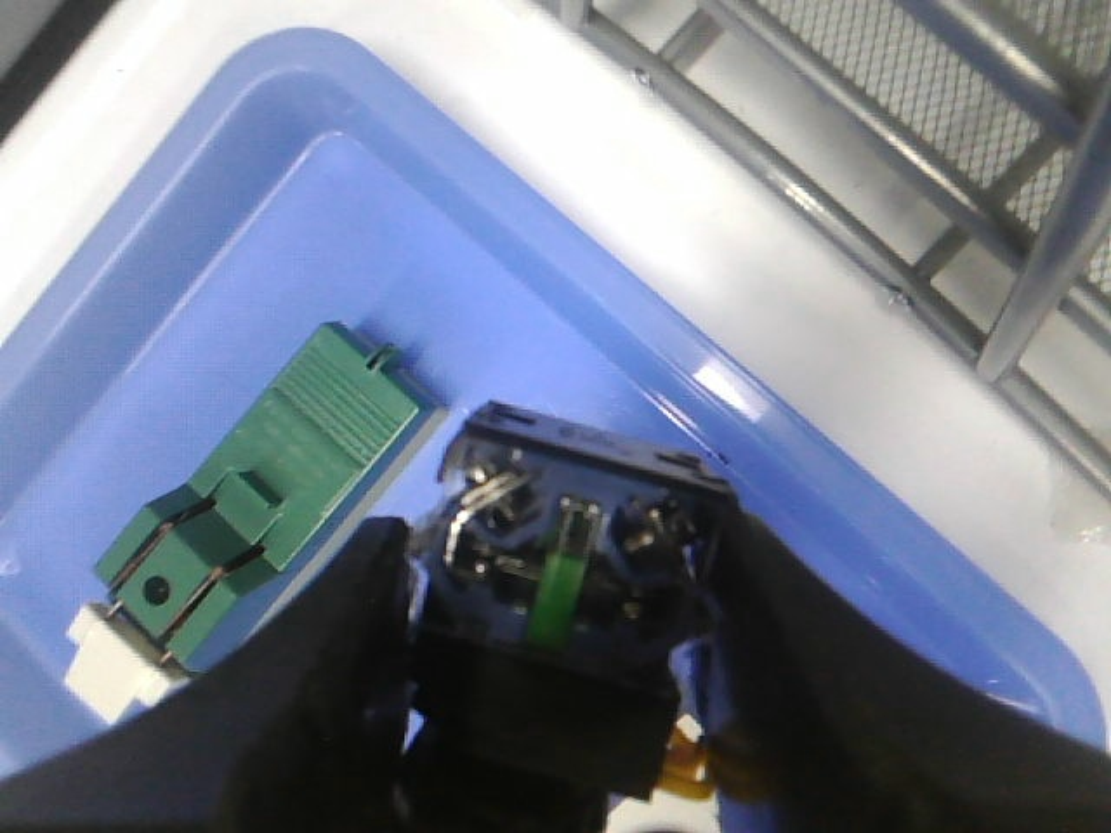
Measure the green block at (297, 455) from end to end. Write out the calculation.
True size ≈ 10.8 cm
Edges: (136, 622), (391, 359)
Size in the image = √((391 - 136)² + (622 - 359)²) = 366 px
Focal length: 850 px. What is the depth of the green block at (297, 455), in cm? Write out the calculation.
Distance from the camera = focal length × true size / size in the image = 850 × 10.8 / 366 = 25.1 cm
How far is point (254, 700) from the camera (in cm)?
7.3
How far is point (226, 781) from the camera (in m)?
0.060
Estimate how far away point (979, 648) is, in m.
0.241
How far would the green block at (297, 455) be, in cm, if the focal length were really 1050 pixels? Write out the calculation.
Distance from the camera = focal length × true size / size in the image = 1050 × 10.8 / 366 = 31.0 cm
